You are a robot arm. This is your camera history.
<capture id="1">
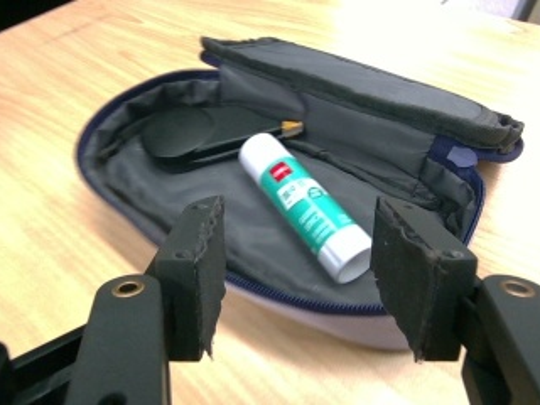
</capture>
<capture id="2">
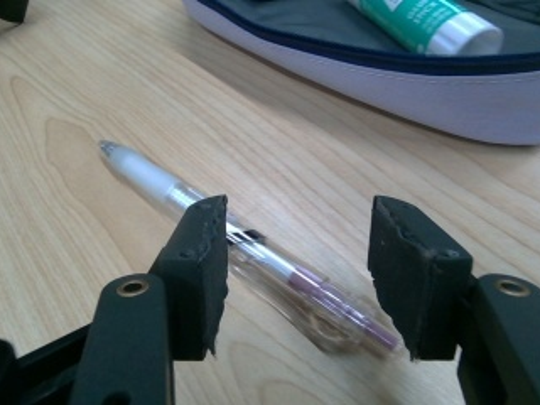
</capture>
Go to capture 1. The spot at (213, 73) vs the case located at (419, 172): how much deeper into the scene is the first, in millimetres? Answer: 57 mm
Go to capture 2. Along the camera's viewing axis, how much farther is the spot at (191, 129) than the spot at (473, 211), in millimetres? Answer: 44 mm
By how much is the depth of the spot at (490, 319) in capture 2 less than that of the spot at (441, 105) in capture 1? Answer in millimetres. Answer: 149 mm
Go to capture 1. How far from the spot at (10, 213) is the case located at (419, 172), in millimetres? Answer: 251 mm
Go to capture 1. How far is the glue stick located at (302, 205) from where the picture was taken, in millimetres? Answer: 181 mm
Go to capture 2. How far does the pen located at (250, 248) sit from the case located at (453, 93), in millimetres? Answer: 90 mm
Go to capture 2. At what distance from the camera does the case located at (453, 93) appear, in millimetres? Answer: 130 mm
